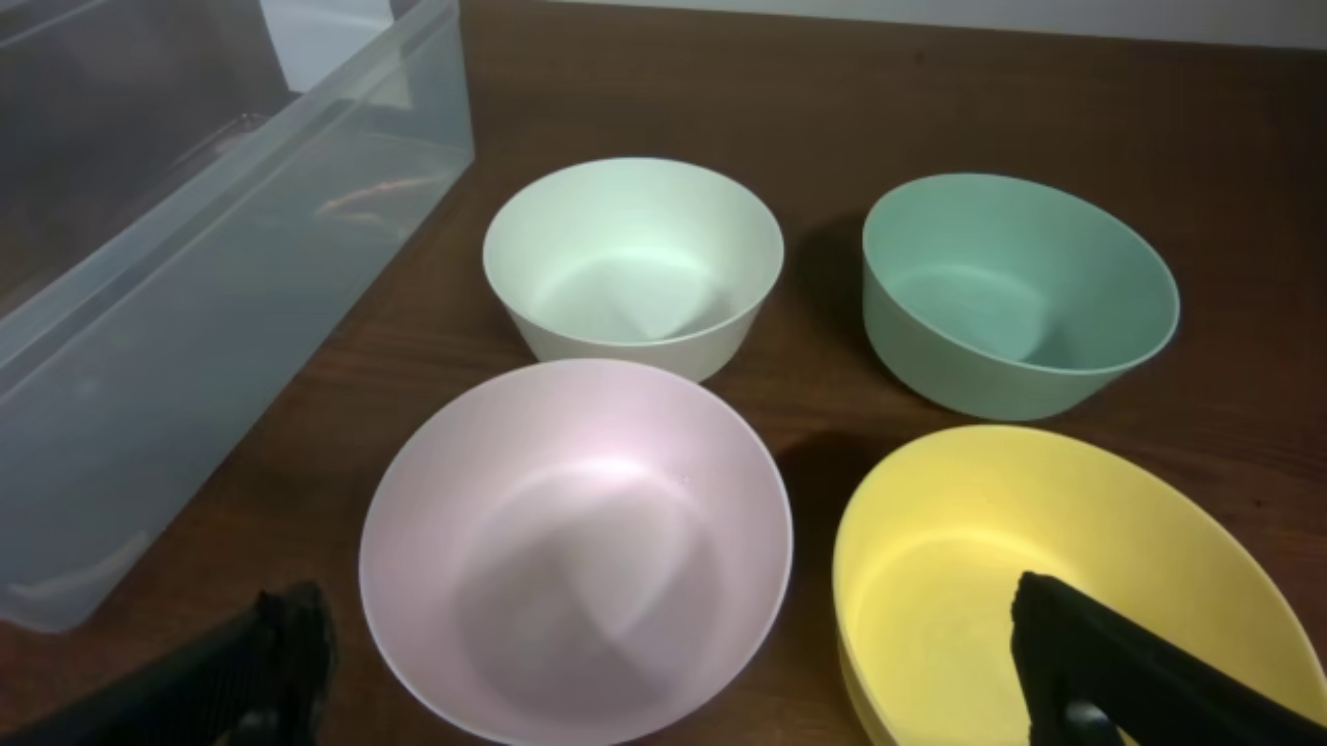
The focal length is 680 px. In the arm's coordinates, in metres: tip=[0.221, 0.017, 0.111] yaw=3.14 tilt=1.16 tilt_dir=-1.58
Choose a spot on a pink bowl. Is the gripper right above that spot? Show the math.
Pink bowl: pixel (577, 541)
Where the gripper would land: below the picture
Offset right in the picture: about -0.027 m
Offset up in the picture: about 0.076 m
Picture right, in the arm's axes = (cos(yaw), sin(yaw)) = (cos(3.14), sin(3.14)) = (-1.000, 0.002)
Picture up, in the arm's axes = (-sin(yaw), cos(yaw)) = (-0.002, -1.000)
Move = offset right * picture right + offset up * picture up = -0.027 * (-1.000, 0.002) + 0.076 * (-0.002, -1.000) = (0.027, -0.076) m
Goal = tip + move = (0.221, 0.017) + (0.027, -0.076) = (0.248, -0.059) m
Distance to move = sqrt(0.027^2 + (-0.076)^2) = 0.081 m
Lined up (within 0.02 m)? 0.081 >= 0.02, so no
